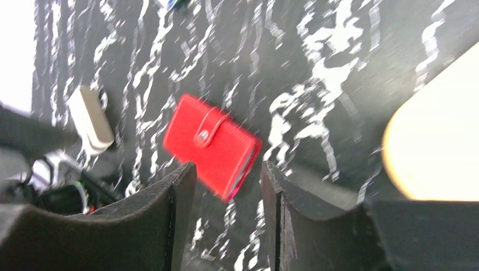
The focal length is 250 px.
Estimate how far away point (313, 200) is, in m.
0.085
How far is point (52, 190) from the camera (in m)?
0.388
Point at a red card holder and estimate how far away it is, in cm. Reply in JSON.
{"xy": [207, 140], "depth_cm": 25.2}
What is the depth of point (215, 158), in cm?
25.1
